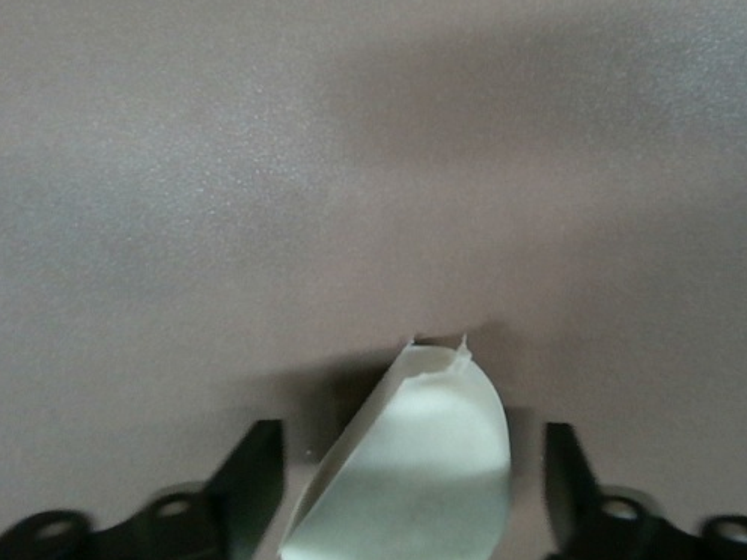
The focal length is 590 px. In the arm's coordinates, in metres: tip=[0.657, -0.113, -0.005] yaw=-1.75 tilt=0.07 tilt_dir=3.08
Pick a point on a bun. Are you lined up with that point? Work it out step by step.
Bun: pixel (407, 483)
Where the gripper would land: (412, 467)
Offset right in the picture ≈ 0.000 m
Offset up in the picture ≈ 0.012 m (measured parallel to the ground, though from here the point appears below the landing spot)
Picture right, in the arm's axes = (cos(yaw), sin(yaw)) = (cos(-1.75), sin(-1.75)) = (-0.178, -0.984)
Picture up, in the arm's axes = (-sin(yaw), cos(yaw)) = (0.984, -0.178)
Move = offset right × picture right + offset up × picture up = 0.000 × (-0.178, -0.984) + 0.012 × (0.984, -0.178) = (0.012, -0.002) m
Goal = tip + move = (0.657, -0.113) + (0.012, -0.002) = (0.669, -0.115) m
Distance to move = √(0.012² + (-0.002)²) = 0.012 m
Lined up (within 0.02 m)? 0.012 < 0.02, so yes
